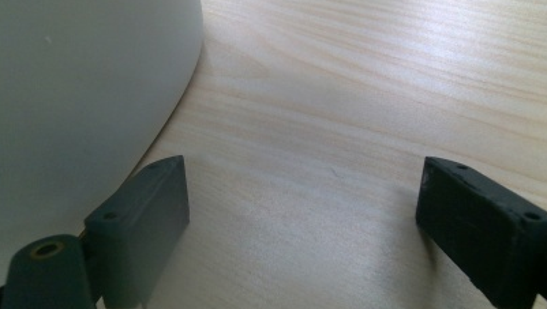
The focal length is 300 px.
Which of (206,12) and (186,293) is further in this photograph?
(206,12)

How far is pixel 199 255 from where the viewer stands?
0.348ft

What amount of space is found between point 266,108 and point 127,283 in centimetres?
8.4

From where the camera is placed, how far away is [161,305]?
0.102 metres

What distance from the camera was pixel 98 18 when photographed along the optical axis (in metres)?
0.085

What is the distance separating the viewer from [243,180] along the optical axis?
115 millimetres

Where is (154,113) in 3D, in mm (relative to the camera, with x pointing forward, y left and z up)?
(122, 48, 17)

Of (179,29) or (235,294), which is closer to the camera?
(235,294)

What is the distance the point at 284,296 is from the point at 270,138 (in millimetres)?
59

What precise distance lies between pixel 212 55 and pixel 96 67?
6.3cm

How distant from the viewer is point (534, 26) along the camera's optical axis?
0.151m

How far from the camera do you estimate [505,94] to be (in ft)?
0.428

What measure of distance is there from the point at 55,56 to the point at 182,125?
55mm

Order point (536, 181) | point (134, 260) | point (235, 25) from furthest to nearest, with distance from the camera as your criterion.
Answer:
point (235, 25)
point (536, 181)
point (134, 260)

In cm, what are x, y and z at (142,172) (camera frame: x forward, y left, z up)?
(8.4, 3.7, -0.5)

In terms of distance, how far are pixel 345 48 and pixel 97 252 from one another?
13.1 cm

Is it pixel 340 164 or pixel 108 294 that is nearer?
pixel 108 294

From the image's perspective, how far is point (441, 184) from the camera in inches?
3.26

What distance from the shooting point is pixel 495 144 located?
0.119 meters

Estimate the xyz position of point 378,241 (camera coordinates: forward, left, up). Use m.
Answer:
(0.106, -0.038, -0.031)

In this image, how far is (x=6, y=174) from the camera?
76 millimetres

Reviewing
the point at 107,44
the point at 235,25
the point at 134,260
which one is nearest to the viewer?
the point at 134,260

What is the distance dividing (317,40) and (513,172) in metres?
0.101
